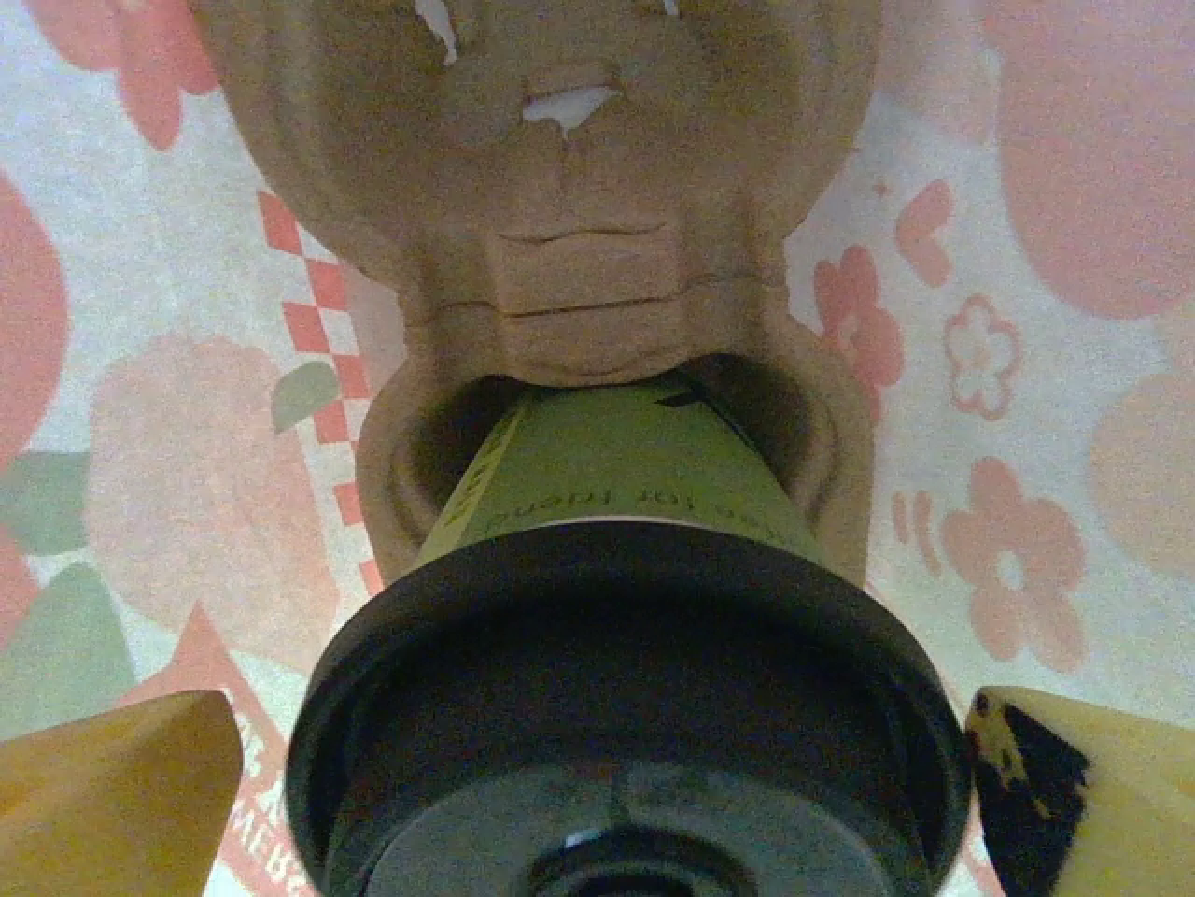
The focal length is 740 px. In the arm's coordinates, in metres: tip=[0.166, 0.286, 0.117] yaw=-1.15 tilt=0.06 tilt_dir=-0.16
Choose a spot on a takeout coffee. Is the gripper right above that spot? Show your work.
Takeout coffee: at (626, 729)
Going straight down, the gripper lands at: (600, 728)
Error right in the picture ≈ 0.002 m
Error up in the picture ≈ 0.019 m
Picture right, in the arm's axes = (cos(yaw), sin(yaw)) = (cos(-1.15), sin(-1.15)) = (0.408, -0.913)
Picture up, in the arm's axes = (-sin(yaw), cos(yaw)) = (0.913, 0.408)
Move = error right * picture right + error up * picture up = 0.002 * (0.408, -0.913) + 0.019 * (0.913, 0.408) = (0.018, 0.006) m
Goal = tip + move = (0.166, 0.286) + (0.018, 0.006) = (0.184, 0.292) m
Distance to move = sqrt(0.018^2 + 0.006^2) = 0.019 m
Lined up (within 0.02 m)? 0.019 < 0.02, so yes
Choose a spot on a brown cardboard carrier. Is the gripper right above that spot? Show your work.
Brown cardboard carrier: at (561, 243)
Going straight down, the gripper lands at: (600, 728)
Error right in the picture ≈ -0.004 m
Error up in the picture ≈ 0.049 m
Picture right, in the arm's axes = (cos(yaw), sin(yaw)) = (cos(-1.15), sin(-1.15)) = (0.408, -0.913)
Picture up, in the arm's axes = (-sin(yaw), cos(yaw)) = (0.913, 0.408)
Move = error right * picture right + error up * picture up = -0.004 * (0.408, -0.913) + 0.049 * (0.913, 0.408) = (0.043, 0.024) m
Goal = tip + move = (0.166, 0.286) + (0.043, 0.024) = (0.209, 0.310) m
Distance to move = sqrt(0.043^2 + 0.024^2) = 0.049 m
Lined up (within 0.02 m)? 0.049 >= 0.02, so no
